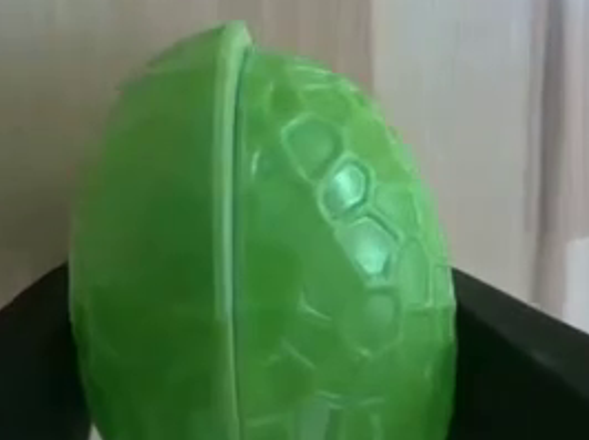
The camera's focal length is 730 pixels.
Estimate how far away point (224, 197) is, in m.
0.07
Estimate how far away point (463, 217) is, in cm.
13.7
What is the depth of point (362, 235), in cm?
7.6
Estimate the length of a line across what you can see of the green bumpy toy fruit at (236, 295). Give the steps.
Real size ≈ 4.4 cm
Edges: (69, 295), (455, 295)
Size in pixels = 455 - 69 = 386 px
